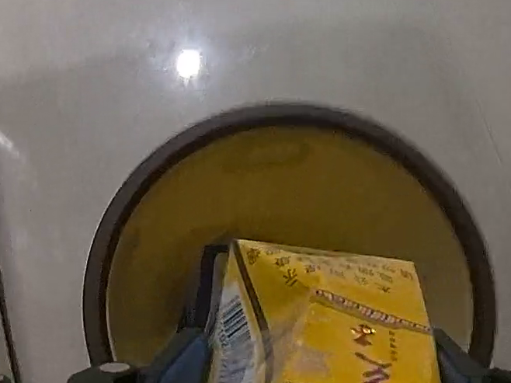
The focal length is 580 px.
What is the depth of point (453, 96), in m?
0.696
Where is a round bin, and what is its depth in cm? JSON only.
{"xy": [299, 175], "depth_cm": 43.5}
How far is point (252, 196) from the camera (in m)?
0.461
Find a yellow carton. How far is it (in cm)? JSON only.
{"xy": [325, 371], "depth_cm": 11.2}
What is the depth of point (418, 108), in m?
0.682
